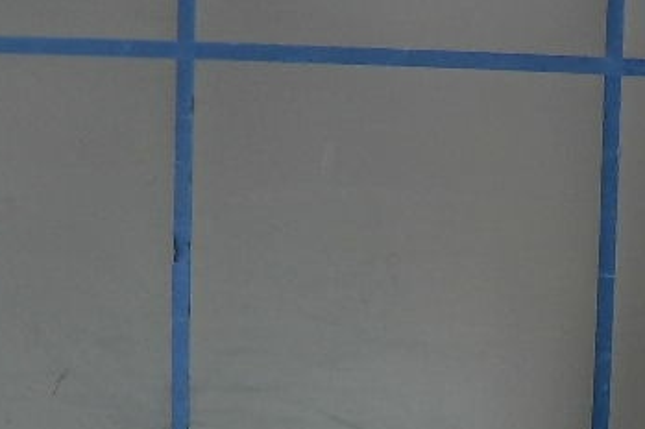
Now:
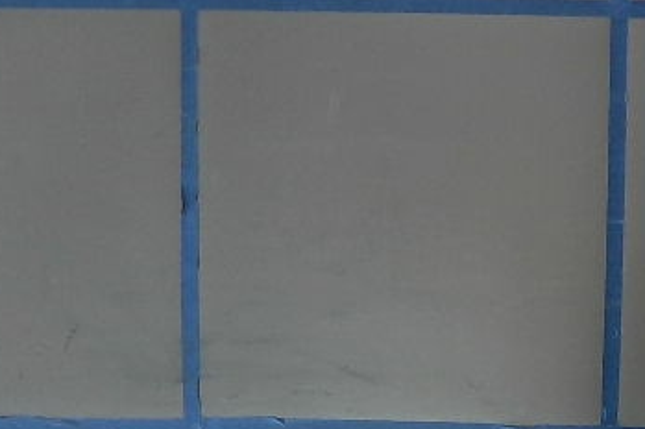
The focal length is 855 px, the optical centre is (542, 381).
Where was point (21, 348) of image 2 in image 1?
[9, 392]
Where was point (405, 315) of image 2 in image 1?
[396, 365]
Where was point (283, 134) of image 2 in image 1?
[277, 184]
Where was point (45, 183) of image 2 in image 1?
[37, 229]
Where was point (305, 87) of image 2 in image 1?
[300, 138]
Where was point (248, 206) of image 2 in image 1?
[240, 254]
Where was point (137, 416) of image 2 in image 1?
out of view
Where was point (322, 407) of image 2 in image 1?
out of view
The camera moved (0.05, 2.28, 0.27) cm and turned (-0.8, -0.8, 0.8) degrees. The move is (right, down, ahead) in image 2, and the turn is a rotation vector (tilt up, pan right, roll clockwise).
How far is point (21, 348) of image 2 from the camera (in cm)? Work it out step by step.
In image 1: (9, 392)
Lens distortion: small
Without the rotation = (9, 392) rotated by (0.8, 0.8, -0.8) degrees = (26, 387)
Parallax in y = 387 - 348 = 39 px
Pixels from centre = 387 - 381 = 6 px
Depth = (focal length * move down - pixels from centre * move ahead) / parallax = (855 * 2.28 - 6 * 0.27) / 39 = (1949.4 - 1.62) / 39 = 1947.78 / 39 = 49.9 cm
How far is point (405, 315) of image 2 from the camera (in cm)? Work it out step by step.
In image 1: (396, 365)
Lens distortion: small
Without the rotation = (396, 365) rotated by (0.8, 0.8, -0.8) degrees = (408, 355)
Parallax in y = 355 - 315 = 40 px
Pixels from centre = 355 - 381 = -26 px
Depth = (focal length * move down - pixels from centre * move ahead) / parallax = (855 * 2.28 - (-26) * 0.27) / 40 = (1949.4 - (-7.02)) / 40 = 1956.42 / 40 = 48.9 cm
